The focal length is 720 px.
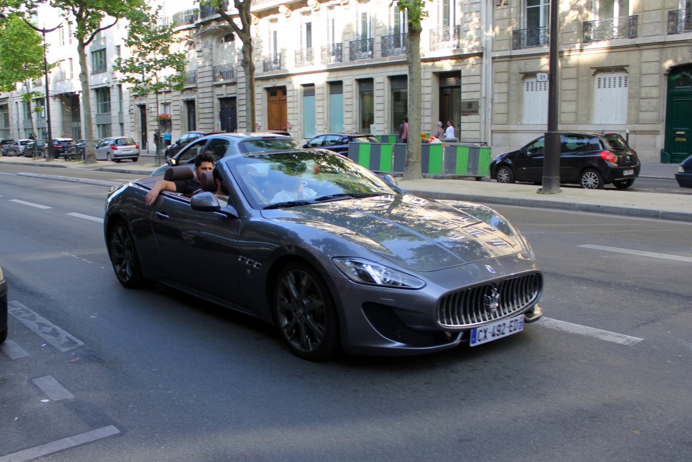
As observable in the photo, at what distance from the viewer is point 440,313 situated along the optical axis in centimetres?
440

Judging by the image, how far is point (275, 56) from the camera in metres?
42.1

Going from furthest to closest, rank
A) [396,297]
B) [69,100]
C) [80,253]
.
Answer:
[69,100] > [80,253] > [396,297]

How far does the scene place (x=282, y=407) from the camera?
4193 mm

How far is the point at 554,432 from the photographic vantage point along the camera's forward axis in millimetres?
3738

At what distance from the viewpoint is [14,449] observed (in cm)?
377

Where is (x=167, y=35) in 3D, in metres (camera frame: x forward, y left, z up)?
(36.34, 9.07, 9.93)

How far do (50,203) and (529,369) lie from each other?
47.4ft

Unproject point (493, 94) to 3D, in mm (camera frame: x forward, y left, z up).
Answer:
(31013, -6326, 5875)

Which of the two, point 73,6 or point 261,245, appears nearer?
point 261,245

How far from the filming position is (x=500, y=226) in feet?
18.1

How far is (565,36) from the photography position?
2856 centimetres

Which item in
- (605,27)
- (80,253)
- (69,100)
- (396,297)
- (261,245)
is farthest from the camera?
(69,100)

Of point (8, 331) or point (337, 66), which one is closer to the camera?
point (8, 331)

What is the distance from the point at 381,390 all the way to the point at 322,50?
3594cm

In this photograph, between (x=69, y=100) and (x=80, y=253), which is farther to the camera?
(x=69, y=100)

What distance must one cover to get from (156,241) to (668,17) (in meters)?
24.7

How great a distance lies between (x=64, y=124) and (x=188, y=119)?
2547cm

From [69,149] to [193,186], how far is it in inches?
1861

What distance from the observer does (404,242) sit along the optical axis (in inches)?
189

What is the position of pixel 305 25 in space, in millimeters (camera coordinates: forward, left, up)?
(40163, 2293, 11446)

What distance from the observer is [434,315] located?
4352 millimetres

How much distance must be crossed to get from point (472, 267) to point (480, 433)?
1.19 metres
